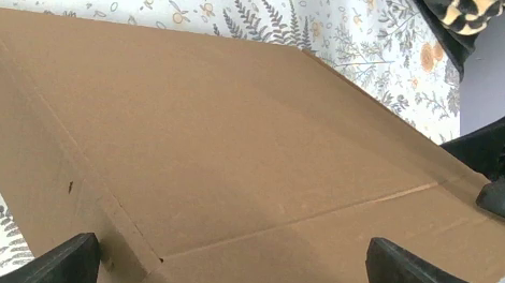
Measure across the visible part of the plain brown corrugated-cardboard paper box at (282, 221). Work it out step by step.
True size ≈ 24.4 cm
Edge pixels: (17, 221), (500, 221)
Apparent size = 500 − 17 = 483 px
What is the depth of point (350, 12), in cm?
51.2
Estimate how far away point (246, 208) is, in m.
0.17
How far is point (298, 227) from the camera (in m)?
0.17
